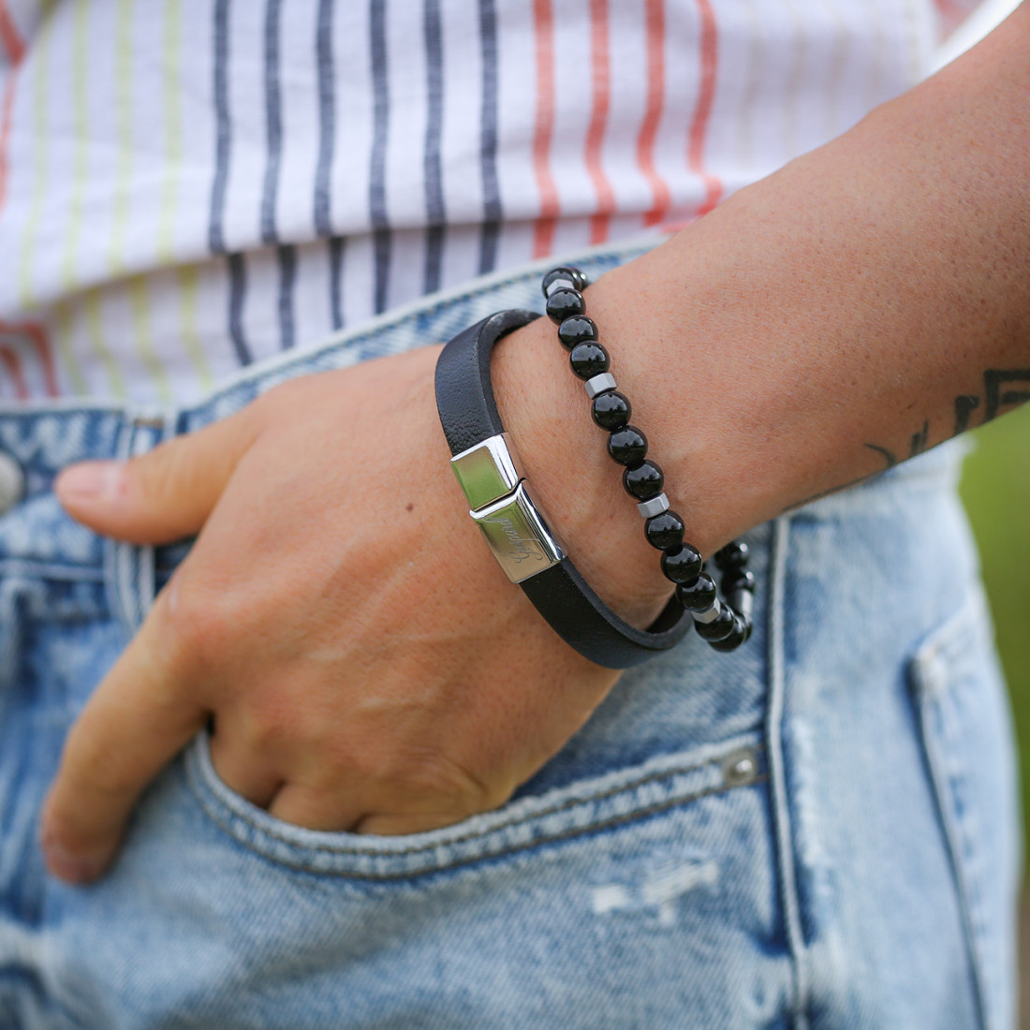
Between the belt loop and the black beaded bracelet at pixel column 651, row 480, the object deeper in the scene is the belt loop.
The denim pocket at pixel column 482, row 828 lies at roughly 19.8 cm from the camera.
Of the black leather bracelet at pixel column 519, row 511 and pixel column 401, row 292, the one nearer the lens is the black leather bracelet at pixel column 519, row 511.
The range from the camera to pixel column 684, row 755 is 19.9 cm.
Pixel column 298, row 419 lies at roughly 19.7 cm from the camera.
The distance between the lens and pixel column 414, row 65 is 20.9 cm.
